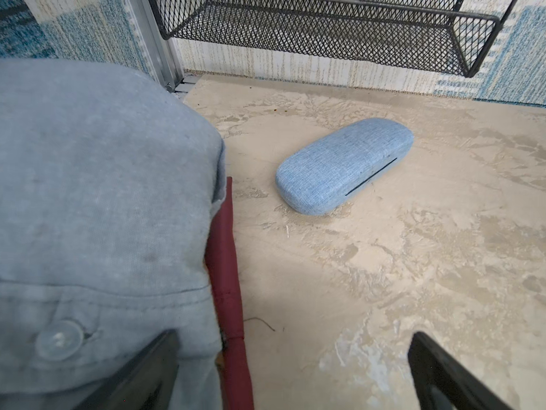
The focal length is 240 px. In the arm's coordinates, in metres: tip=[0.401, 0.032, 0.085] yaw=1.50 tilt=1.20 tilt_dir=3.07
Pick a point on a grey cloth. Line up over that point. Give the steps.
Grey cloth: at (94, 193)
Where the gripper would land: (287, 380)
Offset right in the picture ≈ -0.078 m
Offset up in the picture ≈ 0.044 m
Picture right, in the arm's axes = (cos(yaw), sin(yaw)) = (cos(1.50), sin(1.50)) = (0.071, 0.997)
Picture up, in the arm's axes = (-sin(yaw), cos(yaw)) = (-0.997, 0.071)
Move = offset right × picture right + offset up × picture up = -0.078 × (0.071, 0.997) + 0.044 × (-0.997, 0.071) = (-0.049, -0.075) m
Goal = tip + move = (0.401, 0.032) + (-0.049, -0.075) = (0.352, -0.043) m
Length of the move = √((-0.049)² + (-0.075)²) = 0.090 m
Already lined up (within 0.02 m)? 0.090 ≥ 0.02, so no
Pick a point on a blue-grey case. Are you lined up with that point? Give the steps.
Blue-grey case: at (323, 175)
Where the gripper would land: (287, 380)
Offset right in the picture ≈ 0.029 m
Offset up in the picture ≈ 0.131 m
Picture right, in the arm's axes = (cos(yaw), sin(yaw)) = (cos(1.50), sin(1.50)) = (0.071, 0.997)
Picture up, in the arm's axes = (-sin(yaw), cos(yaw)) = (-0.997, 0.071)
Move = offset right × picture right + offset up × picture up = 0.029 × (0.071, 0.997) + 0.131 × (-0.997, 0.071) = (-0.129, 0.038) m
Goal = tip + move = (0.401, 0.032) + (-0.129, 0.038) = (0.272, 0.070) m
Length of the move = √((-0.129)² + 0.038²) = 0.134 m
Lined up (within 0.02 m)? 0.134 ≥ 0.02, so no
